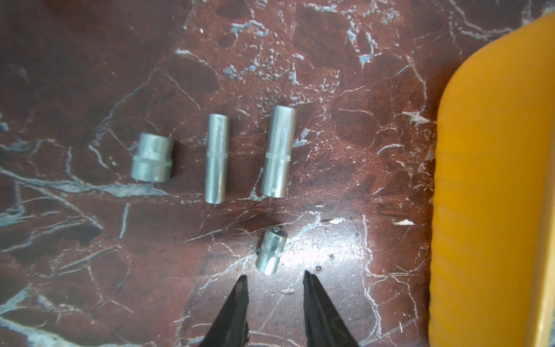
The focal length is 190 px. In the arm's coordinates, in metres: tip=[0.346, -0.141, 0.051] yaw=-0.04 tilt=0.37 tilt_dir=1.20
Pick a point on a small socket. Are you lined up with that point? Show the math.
Small socket: at (270, 254)
Going straight down, the gripper lands at: (272, 258)
Gap right in the image ≈ 0.000 m
Gap up in the image ≈ 0.002 m
Image right, in the arm's axes = (cos(yaw), sin(yaw)) = (cos(-0.04), sin(-0.04)) = (0.999, -0.040)
Image up, in the arm's axes = (-sin(yaw), cos(yaw)) = (0.040, 0.999)
Move = gap right × image right + gap up × image up = 0.000 × (0.999, -0.040) + 0.002 × (0.040, 0.999) = (0.000, 0.002) m
Goal = tip + move = (0.346, -0.141) + (0.000, 0.002) = (0.346, -0.139) m
Distance to move = √(0.000² + 0.002²) = 0.002 m
Lined up (within 0.02 m)? 0.002 < 0.02, so yes
